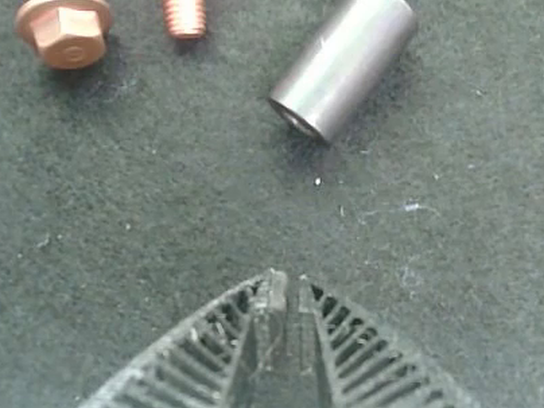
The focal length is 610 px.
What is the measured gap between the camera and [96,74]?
156mm

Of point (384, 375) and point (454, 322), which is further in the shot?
point (454, 322)

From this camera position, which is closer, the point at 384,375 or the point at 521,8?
the point at 384,375

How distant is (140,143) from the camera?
5.99 inches

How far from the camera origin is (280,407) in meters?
0.136

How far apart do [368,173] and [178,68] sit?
0.054 meters

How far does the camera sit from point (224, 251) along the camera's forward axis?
14.6 centimetres

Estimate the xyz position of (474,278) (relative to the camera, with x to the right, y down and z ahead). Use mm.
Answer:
(46, 17, 138)

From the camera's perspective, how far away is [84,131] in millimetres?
154

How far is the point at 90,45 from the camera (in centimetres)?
14.5

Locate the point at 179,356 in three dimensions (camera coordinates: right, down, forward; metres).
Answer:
(-0.016, 0.026, 0.105)

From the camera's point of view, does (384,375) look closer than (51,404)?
Yes

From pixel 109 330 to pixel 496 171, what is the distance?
3.87 inches

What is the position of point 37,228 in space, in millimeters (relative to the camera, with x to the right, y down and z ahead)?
(-57, 6, 152)

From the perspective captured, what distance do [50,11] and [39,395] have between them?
0.088 meters

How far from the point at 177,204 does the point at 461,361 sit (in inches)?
2.98

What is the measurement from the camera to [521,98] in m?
0.142

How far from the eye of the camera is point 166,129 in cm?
15.2

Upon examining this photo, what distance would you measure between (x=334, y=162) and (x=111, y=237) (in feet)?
0.186

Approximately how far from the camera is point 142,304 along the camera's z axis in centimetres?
14.7
